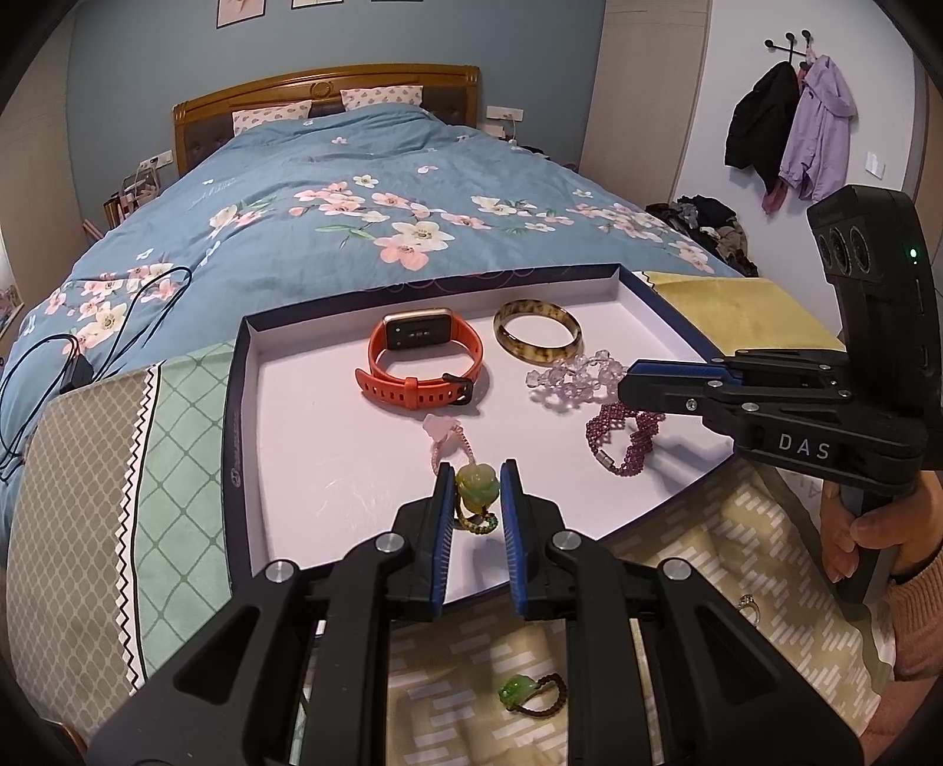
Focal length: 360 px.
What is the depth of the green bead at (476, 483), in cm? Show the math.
Physical span ≈ 1.6 cm
Opposite edges: (469, 464), (486, 507)
Span in pixels = sqrt((486 - 469)^2 + (507 - 464)^2) = 46 px
Depth = focal length * physical span / span in pixels = 360 * 1.6 / 46 = 12.5 cm
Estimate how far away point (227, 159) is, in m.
1.058
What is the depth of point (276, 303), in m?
0.356
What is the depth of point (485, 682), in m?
0.102
